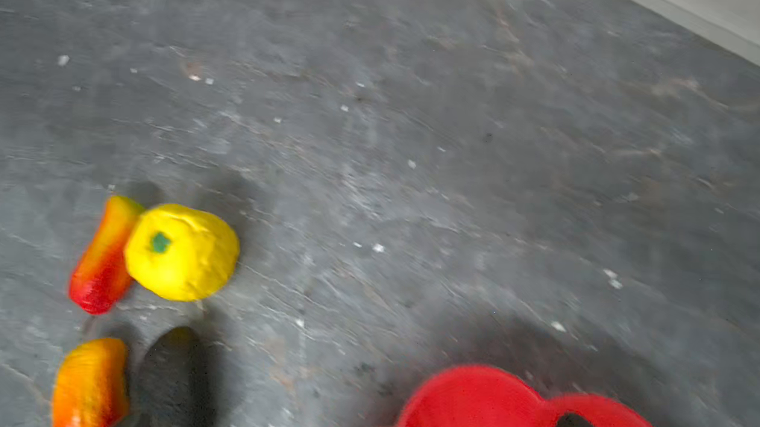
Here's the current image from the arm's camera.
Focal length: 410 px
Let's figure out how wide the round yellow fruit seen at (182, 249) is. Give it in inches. My estimate is 2.6 in.
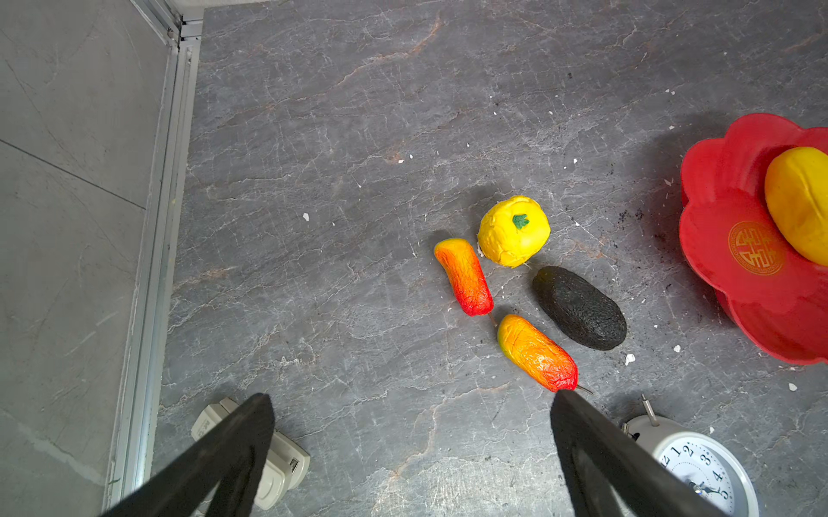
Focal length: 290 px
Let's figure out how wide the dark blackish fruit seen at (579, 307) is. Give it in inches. My estimate is 1.9 in.
